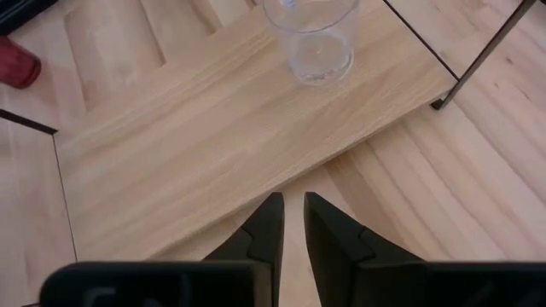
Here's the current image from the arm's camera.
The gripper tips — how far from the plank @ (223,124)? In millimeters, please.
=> ~196 millimeters
